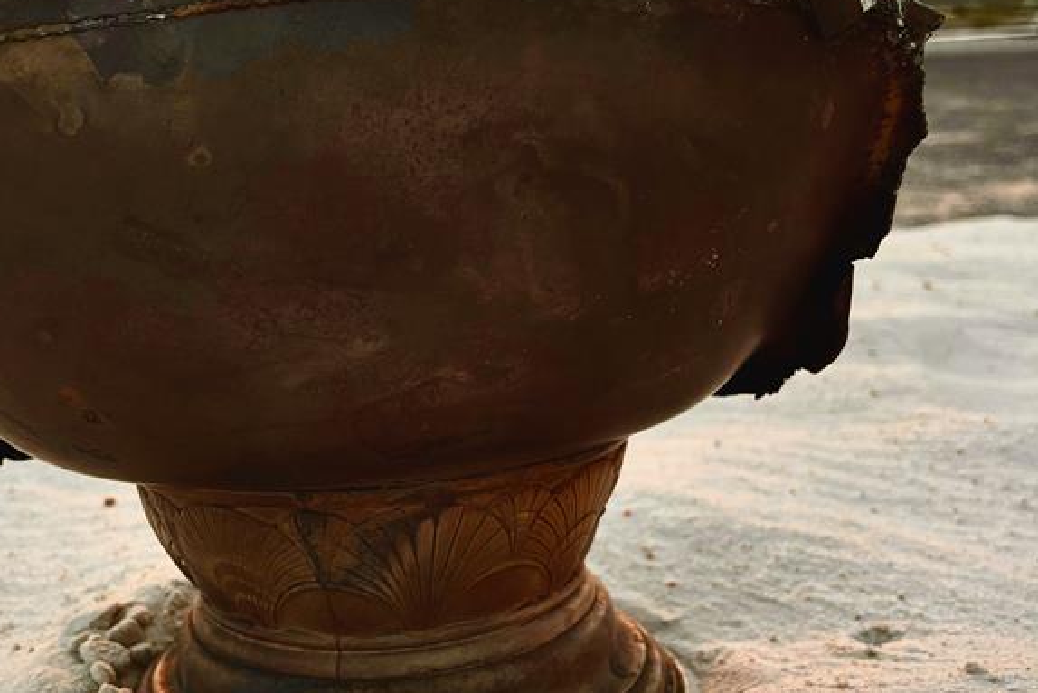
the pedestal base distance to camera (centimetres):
52.0
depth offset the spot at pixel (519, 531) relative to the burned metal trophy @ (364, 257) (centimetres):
9.1
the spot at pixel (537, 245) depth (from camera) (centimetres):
42.8
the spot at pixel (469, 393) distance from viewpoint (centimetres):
44.7
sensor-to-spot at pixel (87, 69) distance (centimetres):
41.6
